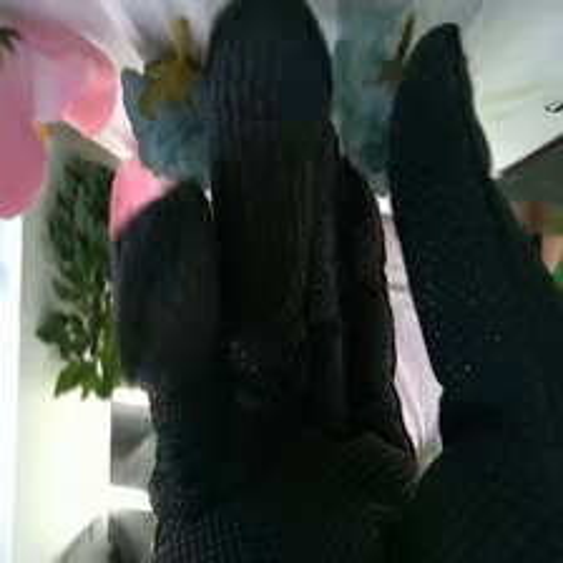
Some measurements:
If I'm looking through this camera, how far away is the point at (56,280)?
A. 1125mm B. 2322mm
B.
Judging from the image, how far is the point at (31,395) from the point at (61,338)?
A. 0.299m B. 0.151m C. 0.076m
A.
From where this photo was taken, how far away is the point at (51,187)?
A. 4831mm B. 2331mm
B.
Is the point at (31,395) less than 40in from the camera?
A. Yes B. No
B.
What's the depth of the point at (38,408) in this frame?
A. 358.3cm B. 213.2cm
B.
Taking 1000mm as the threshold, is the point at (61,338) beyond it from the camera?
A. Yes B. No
A.
